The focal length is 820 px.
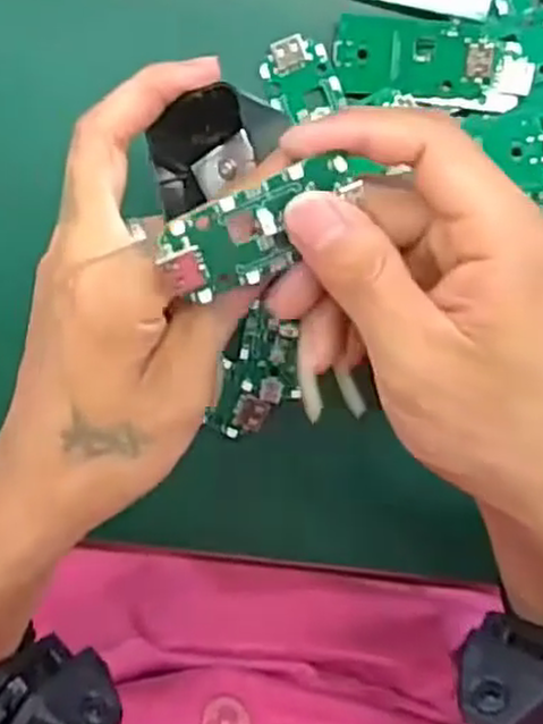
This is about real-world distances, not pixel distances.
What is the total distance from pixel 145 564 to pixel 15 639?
145 millimetres

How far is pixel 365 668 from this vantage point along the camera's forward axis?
442mm

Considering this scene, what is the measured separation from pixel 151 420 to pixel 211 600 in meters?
0.219

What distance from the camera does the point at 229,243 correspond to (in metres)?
0.238

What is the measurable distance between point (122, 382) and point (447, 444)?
0.096 m

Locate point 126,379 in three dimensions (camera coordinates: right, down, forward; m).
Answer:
(-0.043, 0.004, 0.251)

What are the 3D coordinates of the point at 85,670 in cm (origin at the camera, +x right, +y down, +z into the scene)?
(-6.8, 11.0, 32.2)

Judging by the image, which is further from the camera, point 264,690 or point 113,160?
point 264,690

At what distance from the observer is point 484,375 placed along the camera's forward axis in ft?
0.764

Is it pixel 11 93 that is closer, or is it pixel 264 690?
pixel 11 93

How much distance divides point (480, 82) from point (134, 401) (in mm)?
187

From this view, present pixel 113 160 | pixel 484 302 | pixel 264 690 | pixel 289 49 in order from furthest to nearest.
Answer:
pixel 264 690
pixel 289 49
pixel 113 160
pixel 484 302

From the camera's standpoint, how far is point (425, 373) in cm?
23.5

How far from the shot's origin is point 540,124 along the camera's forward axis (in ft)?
1.043

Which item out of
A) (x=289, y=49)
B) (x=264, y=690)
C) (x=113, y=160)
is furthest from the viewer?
(x=264, y=690)

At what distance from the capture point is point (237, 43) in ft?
1.082

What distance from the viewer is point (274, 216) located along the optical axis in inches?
9.31

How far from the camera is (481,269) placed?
22.9 cm

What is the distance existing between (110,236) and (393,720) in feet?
0.975

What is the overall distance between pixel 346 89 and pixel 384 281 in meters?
0.134

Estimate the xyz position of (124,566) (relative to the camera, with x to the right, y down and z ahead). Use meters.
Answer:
(-0.079, 0.106, 0.464)

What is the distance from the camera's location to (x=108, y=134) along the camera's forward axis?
0.252m

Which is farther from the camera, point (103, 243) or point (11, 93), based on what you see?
point (11, 93)
